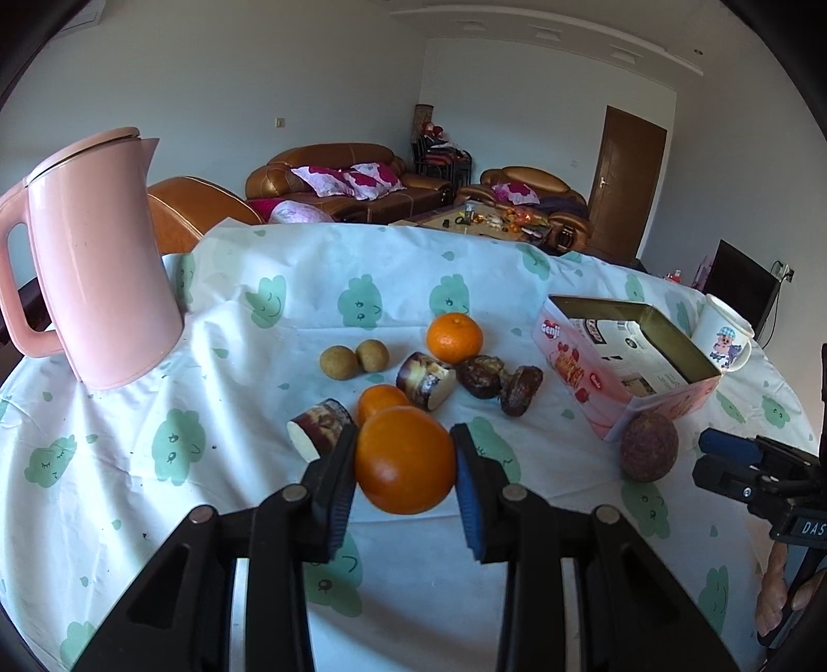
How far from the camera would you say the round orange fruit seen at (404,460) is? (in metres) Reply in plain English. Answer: Maybe 0.094 meters.
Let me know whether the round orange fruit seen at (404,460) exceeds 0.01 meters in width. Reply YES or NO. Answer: YES
